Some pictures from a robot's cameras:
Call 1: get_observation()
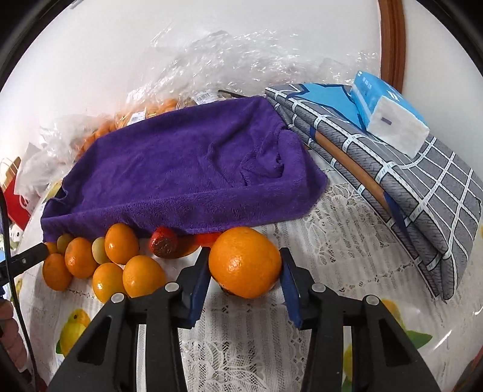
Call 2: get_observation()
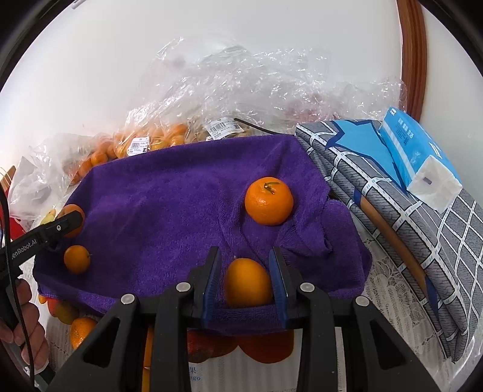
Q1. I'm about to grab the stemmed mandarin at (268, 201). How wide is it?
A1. Approx. 42 mm.

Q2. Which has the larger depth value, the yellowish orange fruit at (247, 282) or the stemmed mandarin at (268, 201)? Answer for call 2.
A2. The stemmed mandarin.

